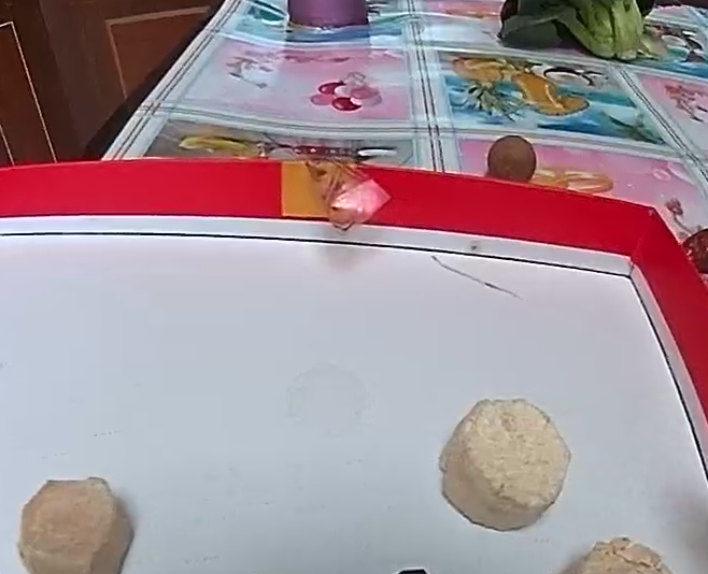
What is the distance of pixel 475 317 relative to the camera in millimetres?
206

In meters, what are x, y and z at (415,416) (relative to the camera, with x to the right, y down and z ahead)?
(0.017, 0.033, 0.171)

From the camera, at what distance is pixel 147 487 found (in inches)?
5.72

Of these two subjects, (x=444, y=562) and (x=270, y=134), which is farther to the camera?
(x=270, y=134)

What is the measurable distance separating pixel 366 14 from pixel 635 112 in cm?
23.4

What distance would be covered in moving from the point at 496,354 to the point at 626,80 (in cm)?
31.8

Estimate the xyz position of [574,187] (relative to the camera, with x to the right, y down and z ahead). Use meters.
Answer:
(0.102, -0.048, 0.291)

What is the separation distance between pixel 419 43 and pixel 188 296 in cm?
32.4

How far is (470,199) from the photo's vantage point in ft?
0.739

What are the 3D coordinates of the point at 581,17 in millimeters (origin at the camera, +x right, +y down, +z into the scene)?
(174, -199, 439)

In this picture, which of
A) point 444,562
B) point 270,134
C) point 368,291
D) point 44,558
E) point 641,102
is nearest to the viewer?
point 44,558

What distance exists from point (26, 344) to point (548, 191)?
0.178 m

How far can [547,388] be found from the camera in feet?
0.603

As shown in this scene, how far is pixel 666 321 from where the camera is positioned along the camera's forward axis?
0.204 m

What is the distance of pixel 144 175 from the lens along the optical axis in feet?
0.732

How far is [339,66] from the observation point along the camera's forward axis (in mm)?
415

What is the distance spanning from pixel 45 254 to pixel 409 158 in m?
0.168

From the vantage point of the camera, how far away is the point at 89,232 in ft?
0.756

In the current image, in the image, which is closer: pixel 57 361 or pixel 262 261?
pixel 57 361

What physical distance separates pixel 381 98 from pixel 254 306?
0.680 feet

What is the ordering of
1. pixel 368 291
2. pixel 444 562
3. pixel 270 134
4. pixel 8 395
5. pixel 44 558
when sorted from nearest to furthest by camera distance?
pixel 44 558 < pixel 444 562 < pixel 8 395 < pixel 368 291 < pixel 270 134

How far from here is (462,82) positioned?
391mm

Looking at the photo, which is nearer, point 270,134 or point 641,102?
point 270,134
